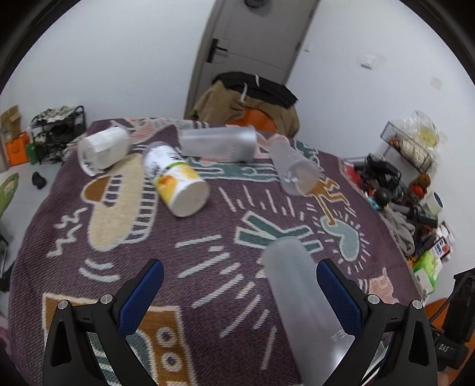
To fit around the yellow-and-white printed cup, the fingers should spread 5.9 cm.
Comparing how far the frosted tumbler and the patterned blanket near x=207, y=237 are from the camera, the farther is the frosted tumbler.
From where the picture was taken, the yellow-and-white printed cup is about 22.2 cm away.
